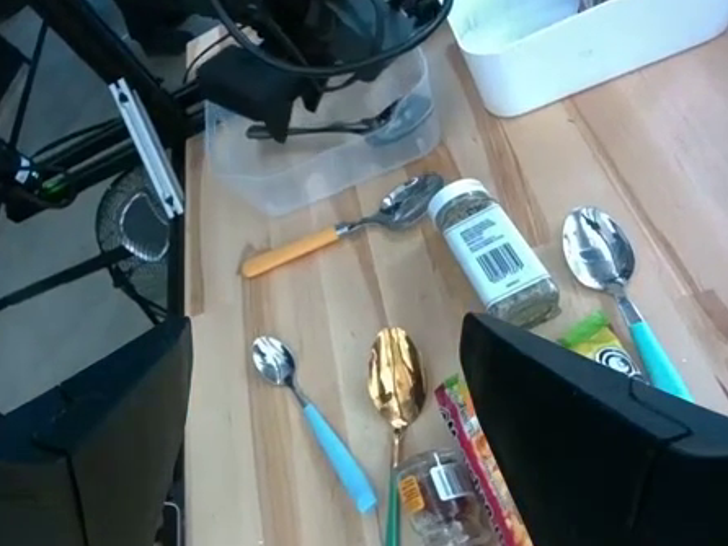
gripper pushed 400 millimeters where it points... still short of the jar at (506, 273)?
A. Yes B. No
B.
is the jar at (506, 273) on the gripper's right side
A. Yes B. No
A.
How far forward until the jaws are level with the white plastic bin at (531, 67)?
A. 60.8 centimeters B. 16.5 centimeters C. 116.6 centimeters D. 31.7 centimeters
D.
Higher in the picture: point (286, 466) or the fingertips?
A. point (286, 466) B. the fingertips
B.
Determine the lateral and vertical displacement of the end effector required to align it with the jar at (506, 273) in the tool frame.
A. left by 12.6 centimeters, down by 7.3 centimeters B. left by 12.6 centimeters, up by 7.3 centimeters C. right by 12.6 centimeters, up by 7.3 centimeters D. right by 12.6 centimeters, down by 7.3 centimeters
D.
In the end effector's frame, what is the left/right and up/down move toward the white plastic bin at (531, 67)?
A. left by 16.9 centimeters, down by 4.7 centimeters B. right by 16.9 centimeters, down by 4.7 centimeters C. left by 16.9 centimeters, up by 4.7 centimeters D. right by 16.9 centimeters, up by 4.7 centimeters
D.
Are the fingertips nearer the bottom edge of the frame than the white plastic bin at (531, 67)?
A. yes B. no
A.
